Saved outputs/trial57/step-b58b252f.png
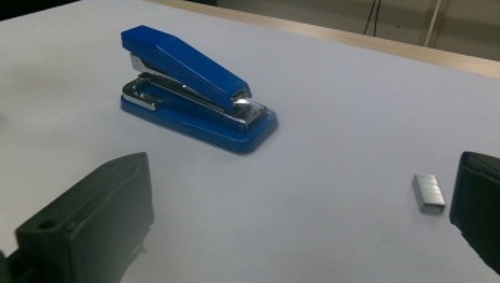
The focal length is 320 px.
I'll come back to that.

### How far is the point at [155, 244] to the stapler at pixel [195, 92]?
11.6cm

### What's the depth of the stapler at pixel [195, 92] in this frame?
24.4cm

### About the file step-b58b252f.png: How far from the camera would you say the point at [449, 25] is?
121.4cm

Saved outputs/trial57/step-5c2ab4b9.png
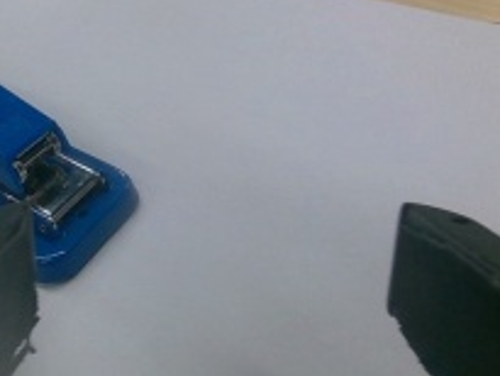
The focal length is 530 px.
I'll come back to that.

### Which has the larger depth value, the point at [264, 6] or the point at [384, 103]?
the point at [264, 6]

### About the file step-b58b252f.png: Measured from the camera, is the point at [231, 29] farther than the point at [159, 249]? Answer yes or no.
yes

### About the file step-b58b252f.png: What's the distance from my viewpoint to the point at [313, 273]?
15.3cm

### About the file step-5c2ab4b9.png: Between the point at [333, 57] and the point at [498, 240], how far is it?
17.9cm

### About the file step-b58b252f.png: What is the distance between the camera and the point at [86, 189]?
7.3cm

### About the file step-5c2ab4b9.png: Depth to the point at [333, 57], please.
25.3cm

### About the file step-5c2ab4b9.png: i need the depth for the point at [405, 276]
9.7cm

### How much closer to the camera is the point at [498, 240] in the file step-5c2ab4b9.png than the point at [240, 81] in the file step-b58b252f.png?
14.5cm

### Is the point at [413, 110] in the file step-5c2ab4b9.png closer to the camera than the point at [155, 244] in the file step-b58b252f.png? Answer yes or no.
no

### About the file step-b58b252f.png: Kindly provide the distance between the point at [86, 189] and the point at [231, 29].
38.6cm

